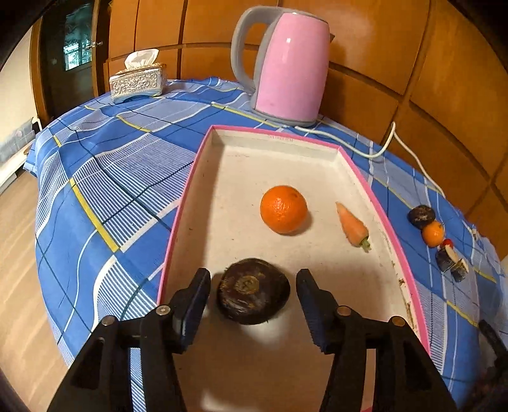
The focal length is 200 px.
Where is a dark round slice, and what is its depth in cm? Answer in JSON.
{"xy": [253, 291], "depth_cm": 10.6}
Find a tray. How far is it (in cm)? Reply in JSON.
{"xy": [265, 366], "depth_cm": 9.7}
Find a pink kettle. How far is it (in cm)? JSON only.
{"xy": [286, 87], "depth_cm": 28.5}
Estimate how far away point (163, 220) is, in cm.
15.8
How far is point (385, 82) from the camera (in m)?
0.301
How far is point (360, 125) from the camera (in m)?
0.412
